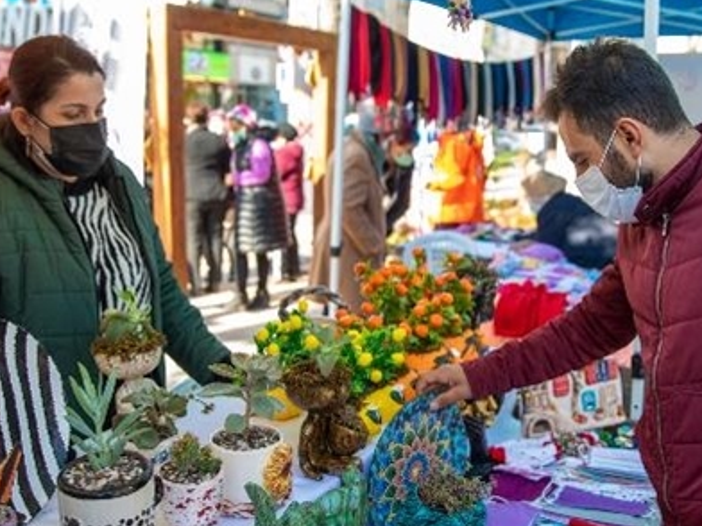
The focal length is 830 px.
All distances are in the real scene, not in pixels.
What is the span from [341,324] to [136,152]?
3.85 m

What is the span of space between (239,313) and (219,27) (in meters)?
2.45

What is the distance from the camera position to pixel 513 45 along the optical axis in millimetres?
30896

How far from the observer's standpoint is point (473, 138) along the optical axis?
7843 mm

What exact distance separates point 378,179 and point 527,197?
248 centimetres

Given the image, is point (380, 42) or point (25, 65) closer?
point (25, 65)

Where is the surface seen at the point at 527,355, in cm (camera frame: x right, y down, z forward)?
(40, 21, 185)

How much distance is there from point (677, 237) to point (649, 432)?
1.24 feet

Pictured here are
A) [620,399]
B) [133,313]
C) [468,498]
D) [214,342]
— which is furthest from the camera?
[620,399]

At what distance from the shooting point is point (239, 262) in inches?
300

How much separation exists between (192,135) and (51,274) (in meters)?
5.98

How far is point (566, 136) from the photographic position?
146 centimetres

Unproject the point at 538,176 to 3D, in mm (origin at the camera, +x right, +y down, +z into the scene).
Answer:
(1630, -756, 7161)

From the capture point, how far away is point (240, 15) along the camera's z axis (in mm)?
6572

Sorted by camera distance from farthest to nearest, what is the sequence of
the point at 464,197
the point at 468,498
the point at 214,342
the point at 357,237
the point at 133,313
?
the point at 464,197 → the point at 357,237 → the point at 214,342 → the point at 133,313 → the point at 468,498

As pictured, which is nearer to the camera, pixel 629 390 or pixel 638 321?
pixel 638 321

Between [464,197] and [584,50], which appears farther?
[464,197]

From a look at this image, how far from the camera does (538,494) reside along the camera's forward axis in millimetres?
2078

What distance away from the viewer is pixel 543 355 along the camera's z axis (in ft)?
6.10

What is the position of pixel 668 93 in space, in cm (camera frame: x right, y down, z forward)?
(54, -29, 138)

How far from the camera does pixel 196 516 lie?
1.29 metres

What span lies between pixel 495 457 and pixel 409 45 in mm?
4761

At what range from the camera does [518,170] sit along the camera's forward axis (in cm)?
1030
